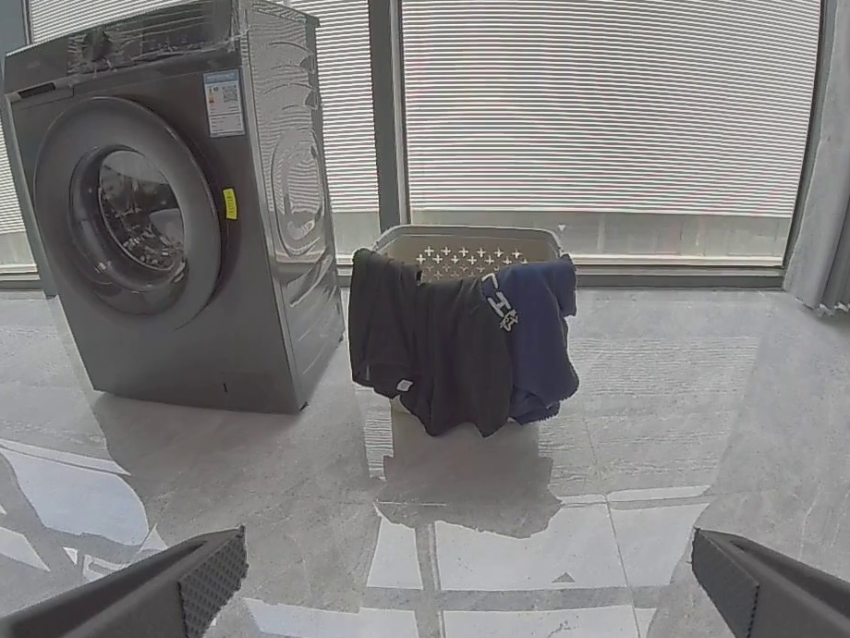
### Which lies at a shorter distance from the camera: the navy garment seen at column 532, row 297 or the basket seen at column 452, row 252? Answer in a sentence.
The navy garment is the nearer one.

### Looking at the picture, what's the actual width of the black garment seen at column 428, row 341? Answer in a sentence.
I'd estimate 29.5 centimetres.

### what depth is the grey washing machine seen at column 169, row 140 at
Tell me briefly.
Estimated at 72.4 centimetres.

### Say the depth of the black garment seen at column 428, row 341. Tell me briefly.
About 87.1 centimetres from the camera.

